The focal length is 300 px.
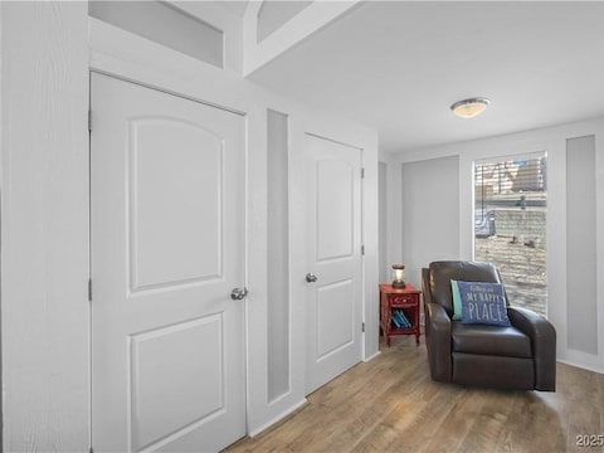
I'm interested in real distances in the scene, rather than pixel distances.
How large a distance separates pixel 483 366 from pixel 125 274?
7.90 ft

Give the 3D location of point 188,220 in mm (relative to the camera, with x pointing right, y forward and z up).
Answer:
(-594, 1637, 30)

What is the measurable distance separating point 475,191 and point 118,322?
341cm

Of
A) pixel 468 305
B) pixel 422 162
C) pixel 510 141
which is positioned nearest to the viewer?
pixel 468 305

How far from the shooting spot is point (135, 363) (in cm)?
149

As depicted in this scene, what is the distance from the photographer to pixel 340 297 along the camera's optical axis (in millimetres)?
2541

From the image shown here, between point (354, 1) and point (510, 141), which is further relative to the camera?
point (510, 141)

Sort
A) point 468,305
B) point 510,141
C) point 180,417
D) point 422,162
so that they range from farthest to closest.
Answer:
point 422,162 > point 510,141 > point 468,305 > point 180,417

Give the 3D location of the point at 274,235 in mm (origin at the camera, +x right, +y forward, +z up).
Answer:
(-172, 2050, -65)

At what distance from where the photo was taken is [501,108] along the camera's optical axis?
224 centimetres

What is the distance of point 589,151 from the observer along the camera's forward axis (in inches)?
95.9

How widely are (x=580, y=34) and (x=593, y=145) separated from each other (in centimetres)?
169

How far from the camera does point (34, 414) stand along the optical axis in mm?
1235

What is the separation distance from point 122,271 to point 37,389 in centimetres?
51

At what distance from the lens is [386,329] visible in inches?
122

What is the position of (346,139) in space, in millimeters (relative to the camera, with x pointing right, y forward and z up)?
(402, 2566, 760)

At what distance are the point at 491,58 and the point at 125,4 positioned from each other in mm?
1852

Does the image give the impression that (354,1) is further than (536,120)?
No

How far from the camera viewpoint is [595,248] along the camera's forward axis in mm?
2387

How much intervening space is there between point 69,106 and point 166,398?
4.65 feet

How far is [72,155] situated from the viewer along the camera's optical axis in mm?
1306

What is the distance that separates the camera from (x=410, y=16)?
4.08 ft

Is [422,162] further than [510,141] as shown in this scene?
Yes
